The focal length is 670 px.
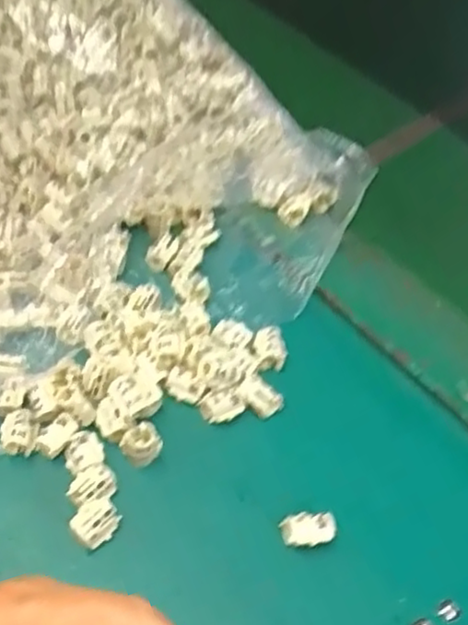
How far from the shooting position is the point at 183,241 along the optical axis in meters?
0.46

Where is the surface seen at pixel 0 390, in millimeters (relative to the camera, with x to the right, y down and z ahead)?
(-128, 42, 356)

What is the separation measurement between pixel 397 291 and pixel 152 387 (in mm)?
181

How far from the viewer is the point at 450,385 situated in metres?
0.40

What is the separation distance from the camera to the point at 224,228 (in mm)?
474

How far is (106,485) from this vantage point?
32.6 cm

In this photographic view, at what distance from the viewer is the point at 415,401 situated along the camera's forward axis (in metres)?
0.39

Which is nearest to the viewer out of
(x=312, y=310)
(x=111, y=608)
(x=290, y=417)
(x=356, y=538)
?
(x=111, y=608)

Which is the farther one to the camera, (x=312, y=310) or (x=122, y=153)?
(x=122, y=153)

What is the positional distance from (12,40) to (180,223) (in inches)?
6.85

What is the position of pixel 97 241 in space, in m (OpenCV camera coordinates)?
(-0.087, -0.043, 0.433)

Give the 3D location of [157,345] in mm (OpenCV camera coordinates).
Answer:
(-42, 19, 373)

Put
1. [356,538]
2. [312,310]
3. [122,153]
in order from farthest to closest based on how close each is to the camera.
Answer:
[122,153], [312,310], [356,538]

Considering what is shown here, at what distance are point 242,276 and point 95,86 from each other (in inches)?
6.81

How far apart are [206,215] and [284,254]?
58 millimetres

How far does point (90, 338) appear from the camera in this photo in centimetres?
39.1

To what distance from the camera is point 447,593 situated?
12.46 inches

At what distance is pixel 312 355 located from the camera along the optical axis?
404 millimetres

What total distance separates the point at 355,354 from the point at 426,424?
5.8cm

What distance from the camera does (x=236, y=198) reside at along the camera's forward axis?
1.531 ft

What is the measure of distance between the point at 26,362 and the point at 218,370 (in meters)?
0.11

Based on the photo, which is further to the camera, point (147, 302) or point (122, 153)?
point (122, 153)

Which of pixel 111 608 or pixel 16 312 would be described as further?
pixel 16 312
